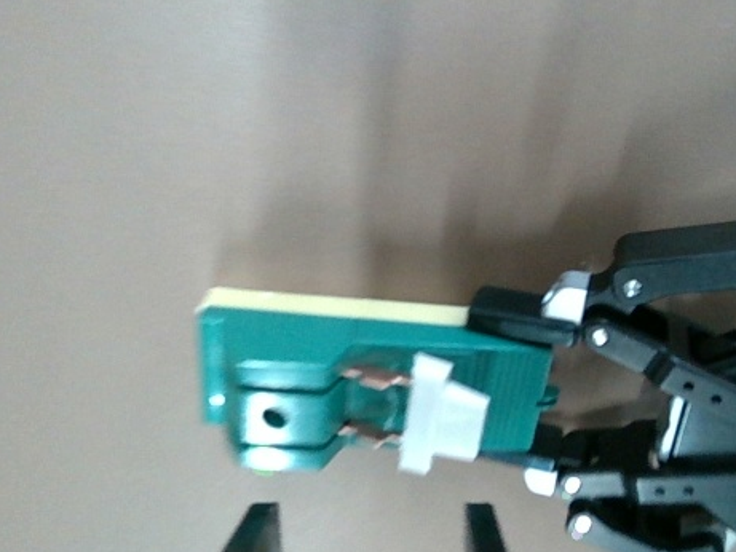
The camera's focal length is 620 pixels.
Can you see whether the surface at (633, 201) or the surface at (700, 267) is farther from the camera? surface at (633, 201)
